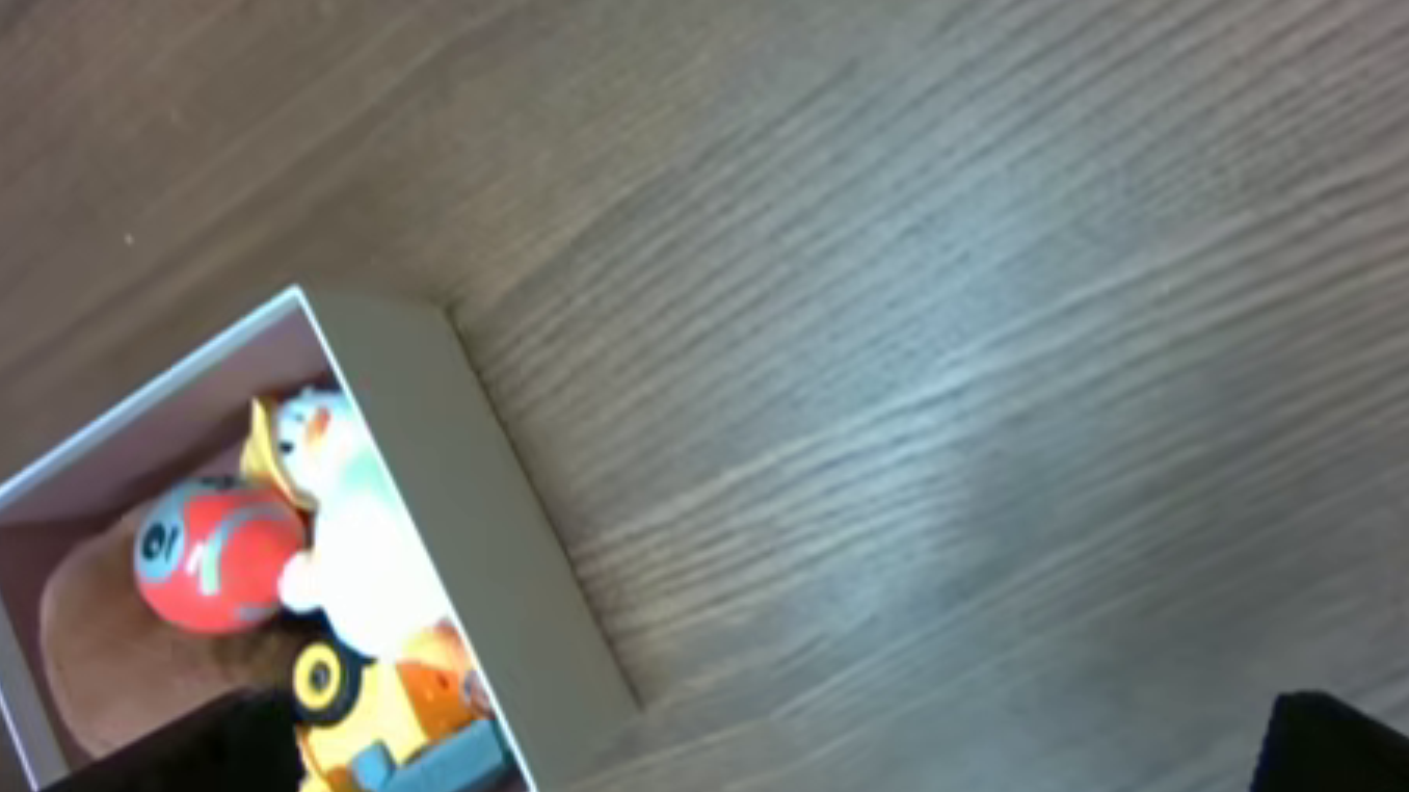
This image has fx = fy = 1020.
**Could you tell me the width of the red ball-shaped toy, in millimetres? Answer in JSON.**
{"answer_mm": 55}

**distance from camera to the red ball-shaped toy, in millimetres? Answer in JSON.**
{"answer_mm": 367}

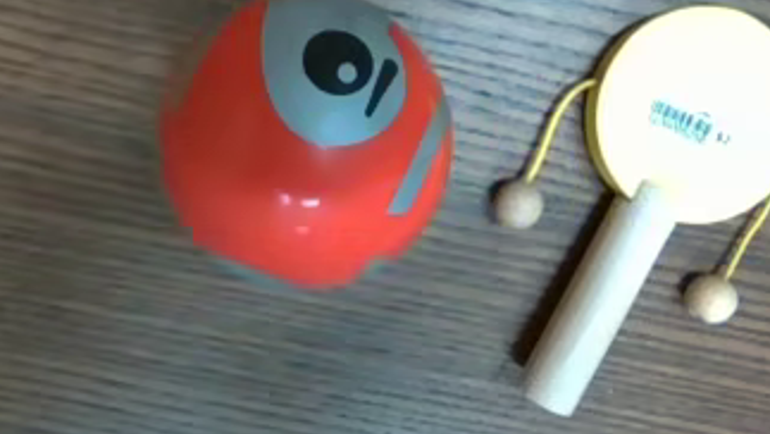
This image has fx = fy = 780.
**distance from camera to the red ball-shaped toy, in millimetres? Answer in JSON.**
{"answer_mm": 128}

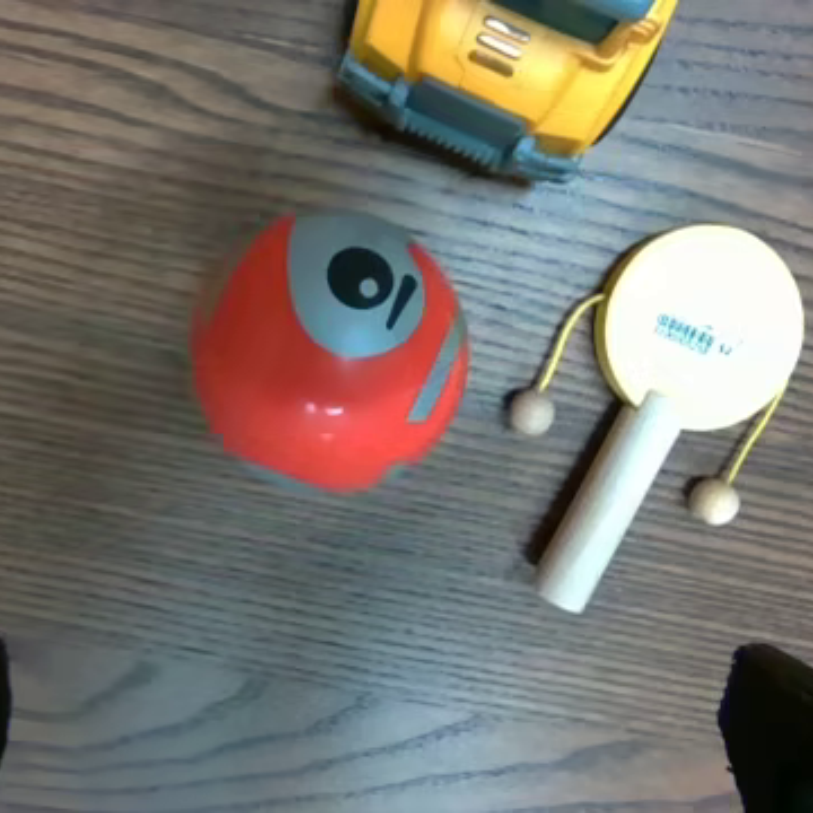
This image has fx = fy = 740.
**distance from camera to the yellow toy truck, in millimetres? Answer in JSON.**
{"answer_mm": 136}

